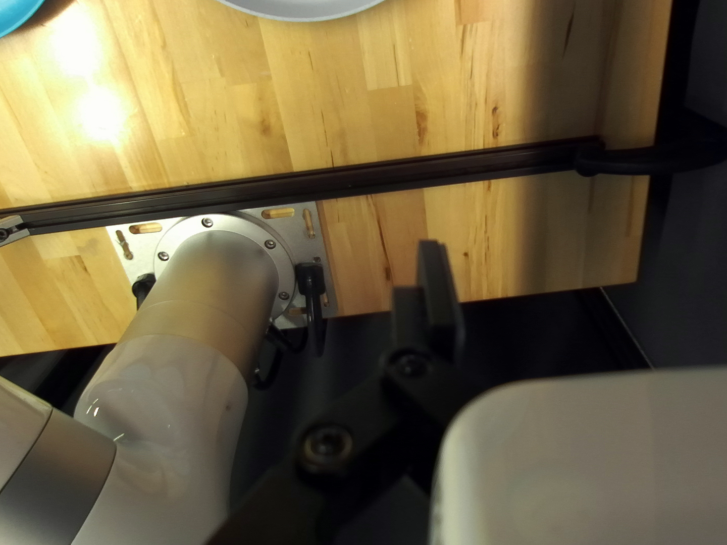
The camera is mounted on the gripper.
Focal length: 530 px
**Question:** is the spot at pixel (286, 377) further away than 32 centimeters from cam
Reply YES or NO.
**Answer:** YES

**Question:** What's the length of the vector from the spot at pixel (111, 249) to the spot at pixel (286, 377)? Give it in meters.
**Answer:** 0.215 meters

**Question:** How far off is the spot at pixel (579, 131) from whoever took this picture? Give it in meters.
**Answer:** 0.426 meters

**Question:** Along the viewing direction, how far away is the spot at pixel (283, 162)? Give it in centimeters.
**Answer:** 44.6 centimeters

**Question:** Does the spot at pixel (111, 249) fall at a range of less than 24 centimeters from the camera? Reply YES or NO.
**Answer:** NO

